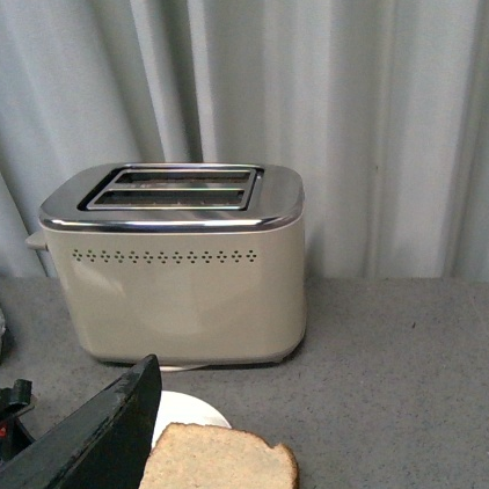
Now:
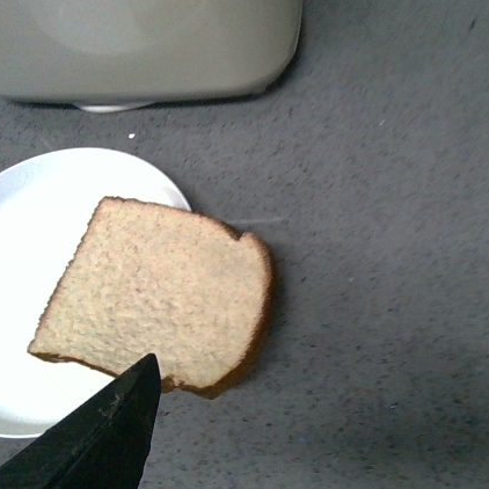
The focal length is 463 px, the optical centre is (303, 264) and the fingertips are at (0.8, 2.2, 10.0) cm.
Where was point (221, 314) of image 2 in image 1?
out of view
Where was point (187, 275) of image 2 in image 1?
[234, 473]
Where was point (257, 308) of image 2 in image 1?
out of view
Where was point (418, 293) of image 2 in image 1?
out of view
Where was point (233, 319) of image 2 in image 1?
out of view
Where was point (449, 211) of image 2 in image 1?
[414, 438]
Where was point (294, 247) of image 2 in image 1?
[307, 463]
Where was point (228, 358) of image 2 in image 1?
out of view
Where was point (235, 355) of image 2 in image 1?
out of view
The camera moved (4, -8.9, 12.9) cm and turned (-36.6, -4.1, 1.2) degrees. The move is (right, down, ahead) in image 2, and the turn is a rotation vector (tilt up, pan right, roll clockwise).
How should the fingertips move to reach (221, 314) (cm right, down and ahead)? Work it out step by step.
Same point in image 1: out of view, so can't triangulate
Depth ≈ 24.6 cm
Right of the camera = (x - centre x) · depth / focal length = (221 - 303) · 24.6 / 463 = -4.4 cm
Down from the camera = (y - centre y) · depth / focal length = (314 - 264) · 24.6 / 463 = 2.7 cm
Offset = (right, down, depth) - fingertips = (-4.4, 2.7, 24.6) - (0.8, 2.2, 10.0) = (-5.2, 0.5, 14.6) cm
Between the fingers? no
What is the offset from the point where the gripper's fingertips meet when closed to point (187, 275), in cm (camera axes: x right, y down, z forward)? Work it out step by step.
Same point in image 1: (234, 473)
Lens distortion: small
Corrected for the turn = (234, 473) rotated by (36.6, 4.1, -1.2) degrees = (273, 163)
Disparity in y = 163 - 275 = -112 px
Pixels from centre = 163 - 264 = -101 px
Depth = (focal length · move down - pixels from centre · move ahead) / disparity = (463 · (-8.9) - (-101) · 12.9) / (-112) = (-4120.7 - (-1302.9)) / (-112) = -2817.8 / (-112) = 25.2 cm
Right of the camera = (x - centre x) · depth / focal length = (187 - 303) · 25.2 / 463 = -6.3 cm
Down from the camera = (y - centre y) · depth / focal length = (275 - 264) · 25.2 / 463 = 0.6 cm
Offset = (right, down, depth) - fingertips = (-6.3, 0.6, 25.2) - (0.8, 2.2, 10.0) = (-7.1, -1.6, 15.2) cm
Between the fingers? no
